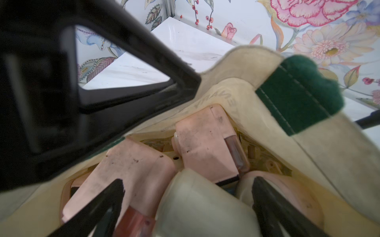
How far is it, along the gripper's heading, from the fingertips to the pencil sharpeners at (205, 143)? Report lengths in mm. Approx. 47 mm.
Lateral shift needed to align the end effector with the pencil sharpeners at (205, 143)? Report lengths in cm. From here, 2.0 cm right.
